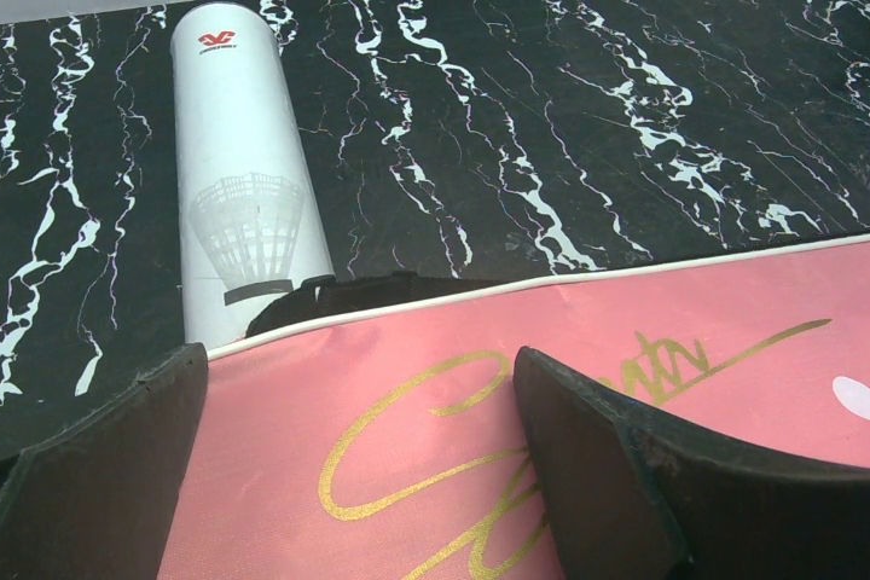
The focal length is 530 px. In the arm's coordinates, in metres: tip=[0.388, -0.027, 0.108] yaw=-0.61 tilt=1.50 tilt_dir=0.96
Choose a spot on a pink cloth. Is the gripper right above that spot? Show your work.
Pink cloth: pixel (353, 483)
Where the gripper would land: (360, 369)
Offset right in the image ≈ -0.001 m
Offset up in the image ≈ -0.033 m
Image right, in the arm's axes = (cos(yaw), sin(yaw)) = (cos(-0.61), sin(-0.61)) = (0.820, -0.573)
Image up, in the arm's axes = (-sin(yaw), cos(yaw)) = (0.573, 0.820)
Move = offset right * image right + offset up * image up = -0.001 * (0.820, -0.573) + (-0.033) * (0.573, 0.820) = (-0.020, -0.026) m
New position = tip + move = (0.388, -0.027) + (-0.020, -0.026) = (0.368, -0.053) m
Distance to move = sqrt((-0.020)^2 + (-0.026)^2) = 0.033 m
Lined up (within 0.02 m)? 0.033 >= 0.02, so no
